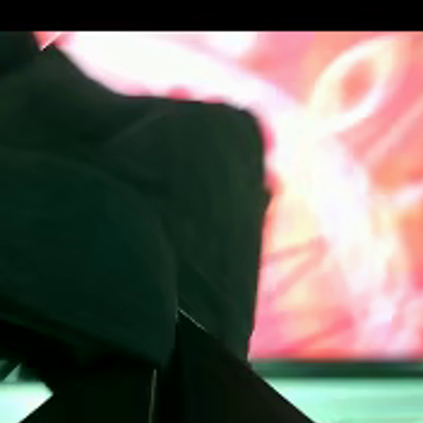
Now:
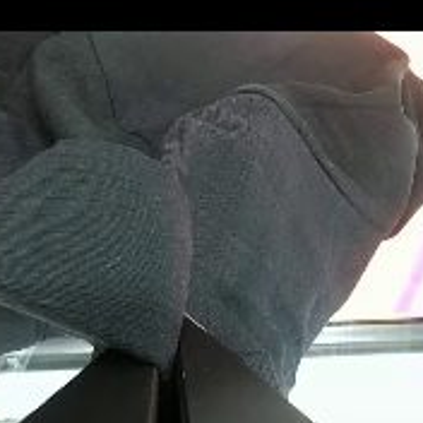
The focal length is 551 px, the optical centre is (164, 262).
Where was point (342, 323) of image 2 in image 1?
hidden
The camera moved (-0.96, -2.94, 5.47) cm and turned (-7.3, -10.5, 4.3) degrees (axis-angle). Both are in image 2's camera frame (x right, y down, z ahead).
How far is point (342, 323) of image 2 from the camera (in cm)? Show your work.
In image 1: hidden, so can't triangulate
Depth ≈ 39.8 cm
